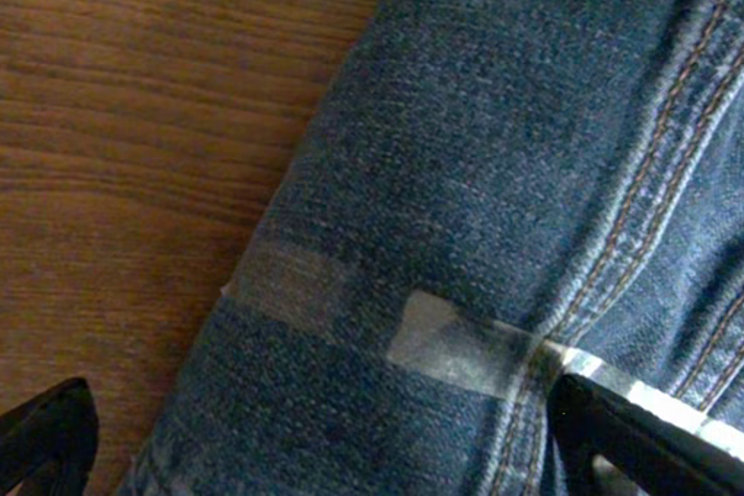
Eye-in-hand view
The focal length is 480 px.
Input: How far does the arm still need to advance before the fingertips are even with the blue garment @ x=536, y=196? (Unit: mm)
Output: Roughly 27mm.
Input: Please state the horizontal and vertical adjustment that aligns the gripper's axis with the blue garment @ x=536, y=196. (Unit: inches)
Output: 1.8in right / 1.3in up.
